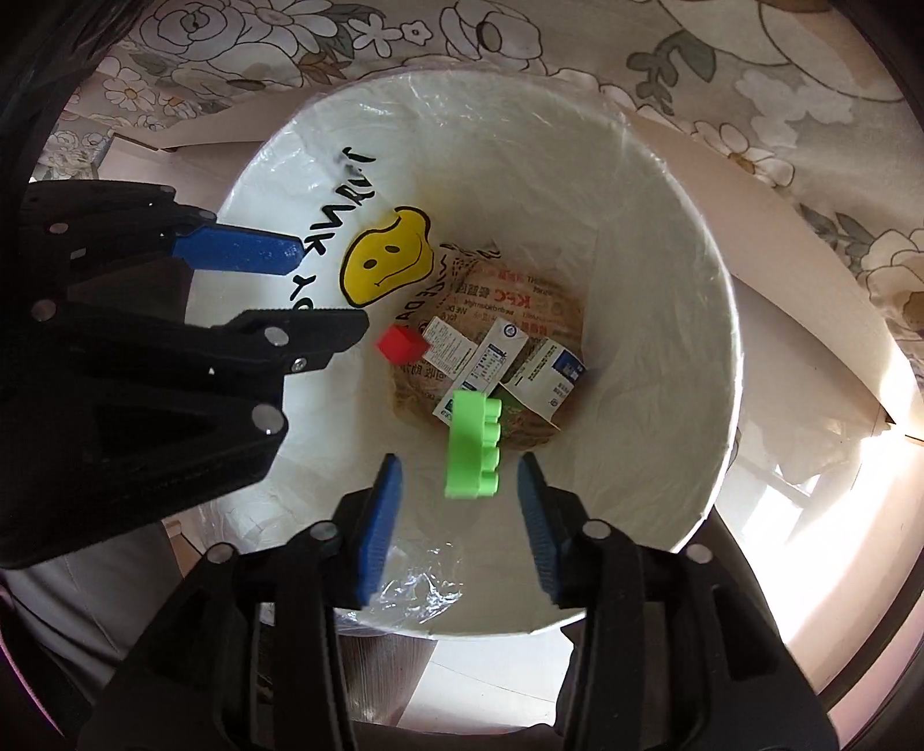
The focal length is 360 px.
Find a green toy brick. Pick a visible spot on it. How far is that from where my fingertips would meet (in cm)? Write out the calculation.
Where the fingertips would meet: pixel (461, 476), depth ≈ 12.9 cm
Green toy brick: pixel (474, 445), depth ≈ 13.7 cm
Forward = object depth - fingertip depth = 13.7 - 12.9 = 0.8 cm
Right of the fingertips ≈ 0.5 cm
Down from the fingertips ≈ -1.1 cm
Total distance = sqrt(forward^2 + right^2 + down^2) = sqrt(0.8^2 + 0.5^2 + (-1.1)^2) = 1.4 cm
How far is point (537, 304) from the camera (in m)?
0.345
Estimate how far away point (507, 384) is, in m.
0.329
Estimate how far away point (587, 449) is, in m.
0.239
